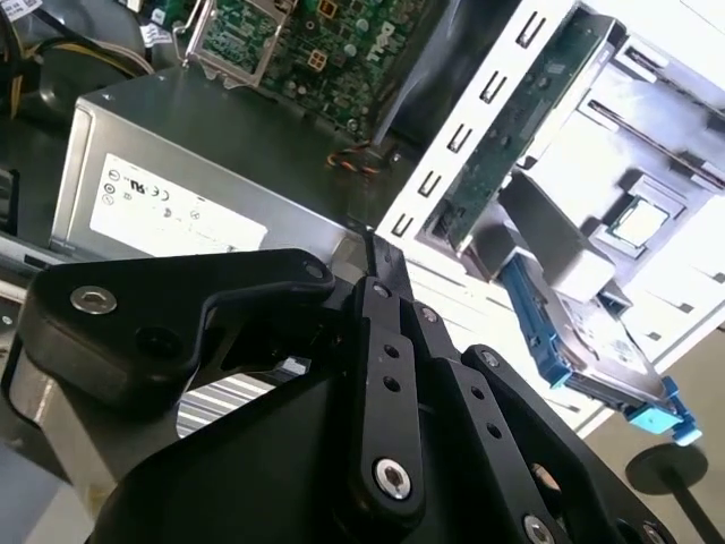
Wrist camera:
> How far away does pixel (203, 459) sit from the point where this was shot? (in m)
about 0.06 m
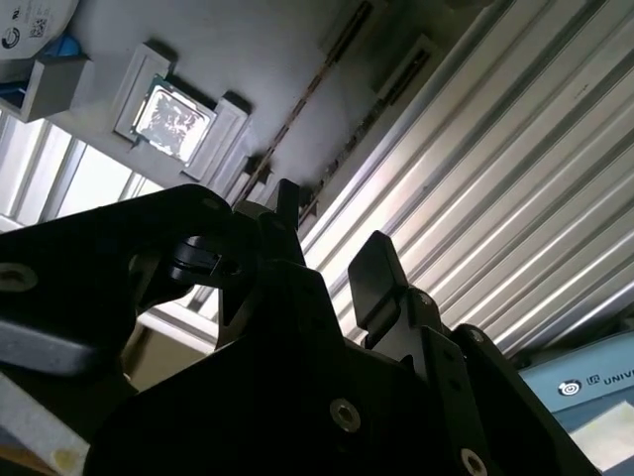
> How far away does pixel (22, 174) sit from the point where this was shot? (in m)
about 0.25 m
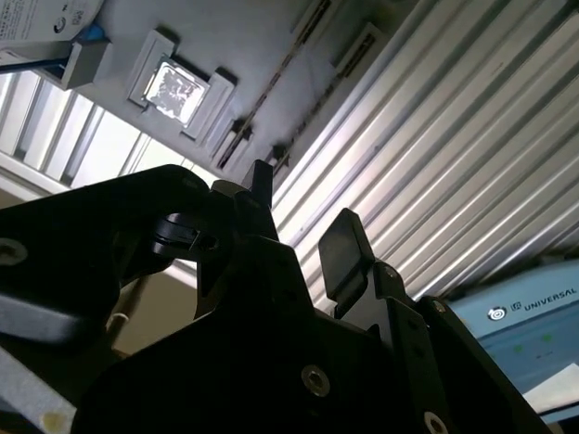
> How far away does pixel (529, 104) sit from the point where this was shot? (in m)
about 0.28 m
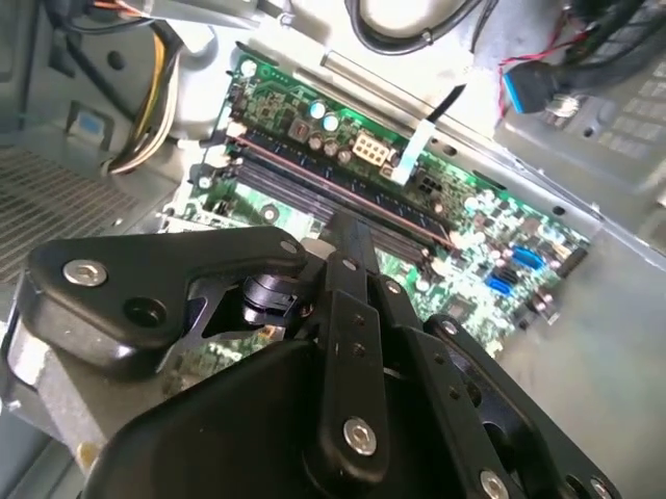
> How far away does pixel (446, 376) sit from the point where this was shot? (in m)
about 0.09 m
